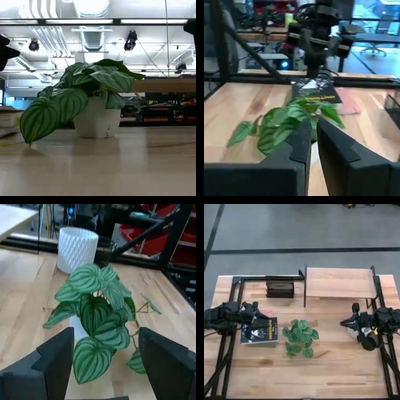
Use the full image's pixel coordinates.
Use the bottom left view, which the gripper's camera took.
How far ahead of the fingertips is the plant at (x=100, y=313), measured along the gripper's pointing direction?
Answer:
156 mm
